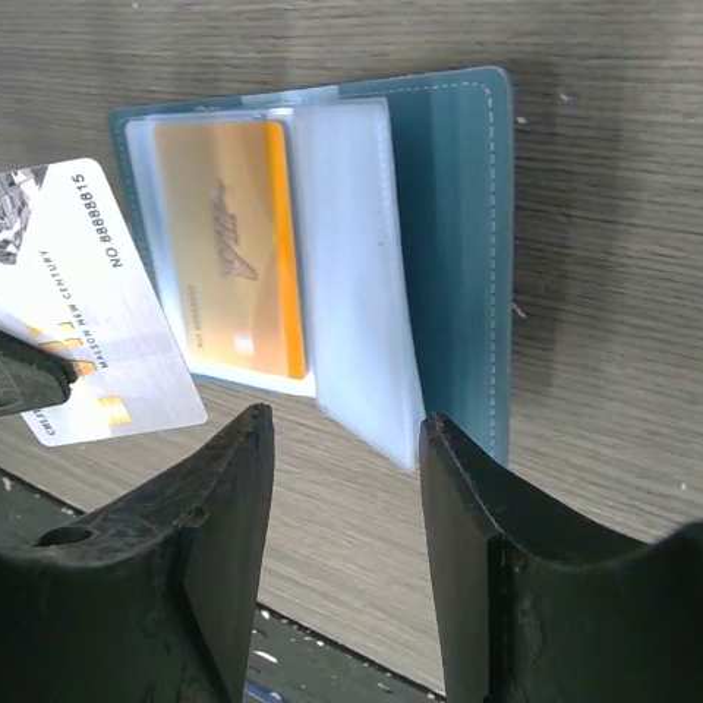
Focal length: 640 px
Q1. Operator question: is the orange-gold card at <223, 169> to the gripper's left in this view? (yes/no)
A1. yes

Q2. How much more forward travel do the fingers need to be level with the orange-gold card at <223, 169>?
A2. 94 millimetres

